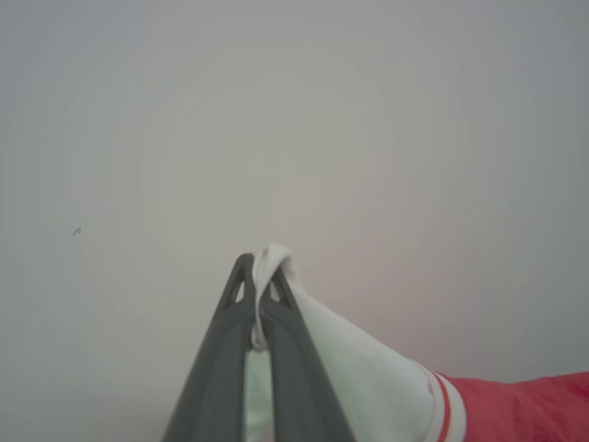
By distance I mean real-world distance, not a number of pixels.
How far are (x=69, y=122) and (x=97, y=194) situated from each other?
7.6 cm

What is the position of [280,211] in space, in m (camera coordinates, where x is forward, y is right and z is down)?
(0.342, -0.016, -0.011)

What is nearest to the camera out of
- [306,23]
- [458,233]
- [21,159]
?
[21,159]

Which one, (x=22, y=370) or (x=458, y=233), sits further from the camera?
(x=458, y=233)

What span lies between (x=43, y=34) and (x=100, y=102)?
83 millimetres

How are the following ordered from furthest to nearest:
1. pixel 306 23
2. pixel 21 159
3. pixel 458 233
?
pixel 458 233 > pixel 306 23 > pixel 21 159

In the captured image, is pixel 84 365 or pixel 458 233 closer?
pixel 84 365

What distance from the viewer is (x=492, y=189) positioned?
39.3cm

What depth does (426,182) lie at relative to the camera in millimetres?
376

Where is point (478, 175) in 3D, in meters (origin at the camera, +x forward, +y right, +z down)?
(0.386, 0.222, -0.056)

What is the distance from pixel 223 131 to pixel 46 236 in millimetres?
209

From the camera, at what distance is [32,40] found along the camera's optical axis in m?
0.250

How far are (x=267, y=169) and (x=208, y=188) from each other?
0.068 metres

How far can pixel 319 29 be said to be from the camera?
1.062ft

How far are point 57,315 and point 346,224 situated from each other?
13.17 inches

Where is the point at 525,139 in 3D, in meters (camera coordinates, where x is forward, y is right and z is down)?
(0.392, 0.283, -0.101)

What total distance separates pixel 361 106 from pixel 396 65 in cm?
6.0

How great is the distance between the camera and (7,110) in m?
0.251

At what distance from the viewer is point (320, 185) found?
1.152 feet

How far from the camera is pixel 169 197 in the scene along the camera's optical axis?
307 mm

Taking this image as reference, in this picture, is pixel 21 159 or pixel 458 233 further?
pixel 458 233

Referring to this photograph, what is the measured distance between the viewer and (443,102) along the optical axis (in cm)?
36.4

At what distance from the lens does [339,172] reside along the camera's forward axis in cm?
35.3
